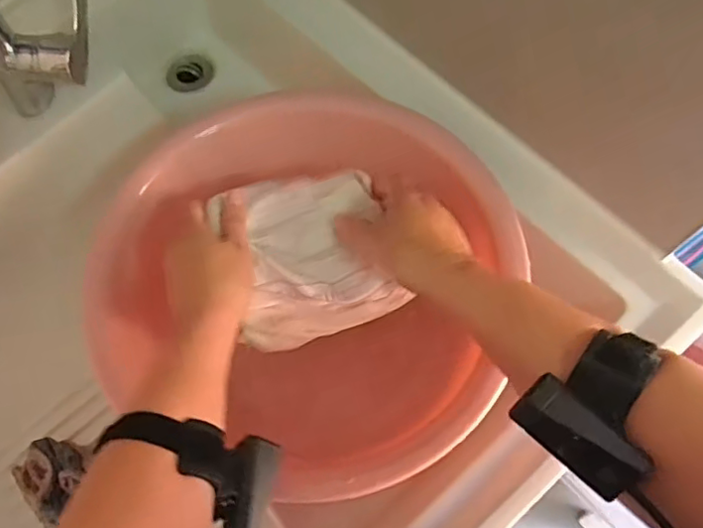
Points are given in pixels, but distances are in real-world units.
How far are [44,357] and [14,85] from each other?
1.018ft

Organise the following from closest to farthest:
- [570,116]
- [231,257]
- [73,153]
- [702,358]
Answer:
[231,257], [570,116], [73,153], [702,358]

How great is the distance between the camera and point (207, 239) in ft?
1.54

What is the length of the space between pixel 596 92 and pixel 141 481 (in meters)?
0.48

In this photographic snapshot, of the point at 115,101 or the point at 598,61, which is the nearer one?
the point at 598,61

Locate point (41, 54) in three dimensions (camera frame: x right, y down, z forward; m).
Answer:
(-0.287, -0.193, 0.540)

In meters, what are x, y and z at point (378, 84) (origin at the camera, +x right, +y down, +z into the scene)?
(0.025, -0.177, 0.610)

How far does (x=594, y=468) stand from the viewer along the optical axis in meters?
0.32

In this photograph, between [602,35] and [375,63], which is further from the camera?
[375,63]

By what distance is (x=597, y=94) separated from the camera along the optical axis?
540 millimetres

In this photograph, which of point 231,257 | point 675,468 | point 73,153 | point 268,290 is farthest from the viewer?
point 73,153

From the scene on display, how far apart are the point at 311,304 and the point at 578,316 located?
0.22 metres

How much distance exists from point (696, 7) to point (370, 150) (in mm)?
271

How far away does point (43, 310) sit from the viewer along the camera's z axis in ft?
2.23

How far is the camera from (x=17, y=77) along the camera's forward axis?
0.58 m

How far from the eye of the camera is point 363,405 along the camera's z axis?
595mm

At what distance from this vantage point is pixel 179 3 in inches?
29.51

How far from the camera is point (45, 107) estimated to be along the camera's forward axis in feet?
2.03

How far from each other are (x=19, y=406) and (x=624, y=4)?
0.73m

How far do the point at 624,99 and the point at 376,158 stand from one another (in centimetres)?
21.3

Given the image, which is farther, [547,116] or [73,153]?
[73,153]

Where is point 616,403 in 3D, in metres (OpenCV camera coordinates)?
(0.146, 0.078, 0.333)

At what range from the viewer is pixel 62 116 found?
0.64 m
